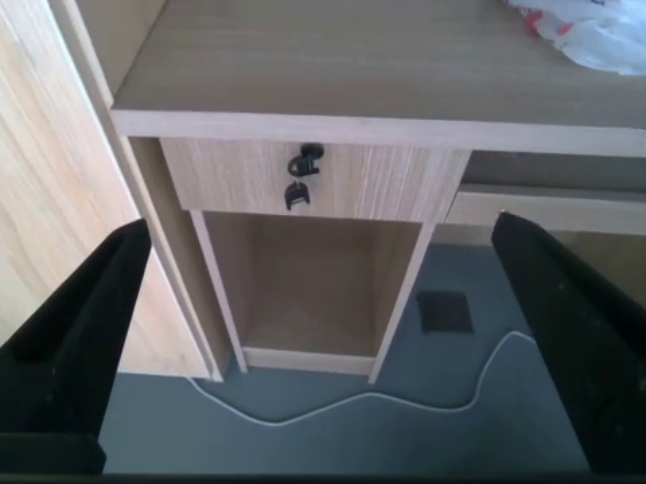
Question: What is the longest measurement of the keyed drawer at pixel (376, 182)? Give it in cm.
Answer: 30.0

